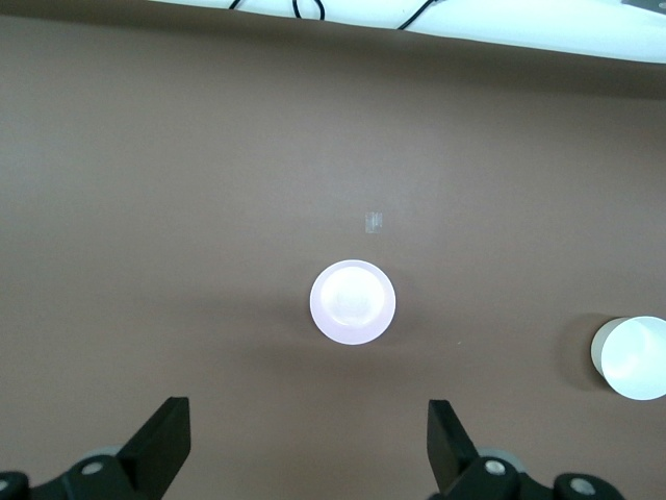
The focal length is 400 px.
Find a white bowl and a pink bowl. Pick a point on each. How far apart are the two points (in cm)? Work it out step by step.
White bowl: at (631, 357), depth ≈ 56.9 cm
Pink bowl: at (352, 301), depth ≈ 59.7 cm
Difference across the image ≈ 40.4 cm
Depth difference = 59.7 - 56.9 = 2.8 cm
Distance = √(difference across the image² + depth difference²) = √(40.4² + 2.8²) = 40.5 cm
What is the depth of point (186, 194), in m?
0.593
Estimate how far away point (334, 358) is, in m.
0.604
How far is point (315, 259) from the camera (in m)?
0.596
